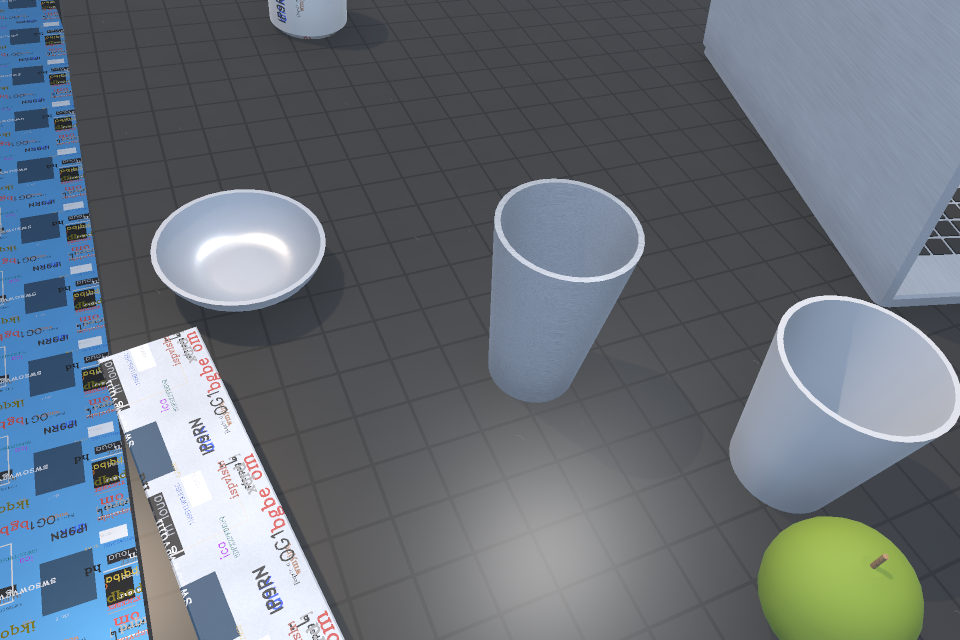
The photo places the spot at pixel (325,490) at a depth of 36.6 cm.
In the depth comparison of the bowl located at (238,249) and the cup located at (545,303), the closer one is the cup.
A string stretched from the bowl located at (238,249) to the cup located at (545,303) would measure 22.4 cm.
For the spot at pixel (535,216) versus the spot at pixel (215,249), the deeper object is the spot at pixel (215,249).
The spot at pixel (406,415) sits 40.1 cm from the camera.
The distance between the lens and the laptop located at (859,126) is 48.6 cm.
